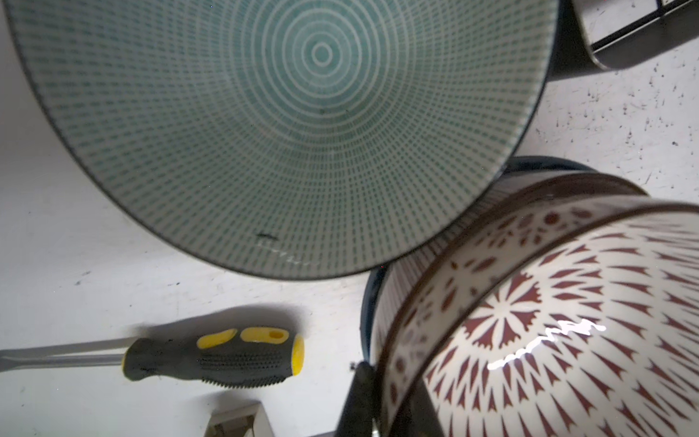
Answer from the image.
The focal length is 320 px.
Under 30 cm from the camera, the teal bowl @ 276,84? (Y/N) Y
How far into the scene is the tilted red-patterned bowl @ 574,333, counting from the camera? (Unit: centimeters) 12.8 cm
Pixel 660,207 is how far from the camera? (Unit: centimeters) 6.1 cm
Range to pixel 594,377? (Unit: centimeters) 12.1 cm
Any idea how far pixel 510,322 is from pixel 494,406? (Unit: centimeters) 3.1 cm
